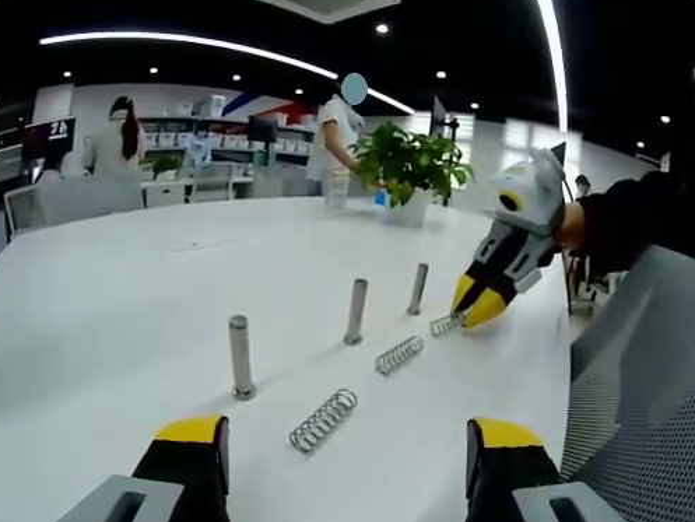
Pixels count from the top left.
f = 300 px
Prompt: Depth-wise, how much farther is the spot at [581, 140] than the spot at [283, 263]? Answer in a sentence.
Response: The difference in camera distance, the spot at [581, 140] minus the spot at [283, 263], is 3.05 meters.

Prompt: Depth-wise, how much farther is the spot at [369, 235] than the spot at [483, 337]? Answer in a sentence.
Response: The difference in camera distance, the spot at [369, 235] minus the spot at [483, 337], is 0.43 meters.

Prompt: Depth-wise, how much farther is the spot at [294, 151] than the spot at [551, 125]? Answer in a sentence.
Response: The difference in camera distance, the spot at [294, 151] minus the spot at [551, 125], is 1.83 meters.

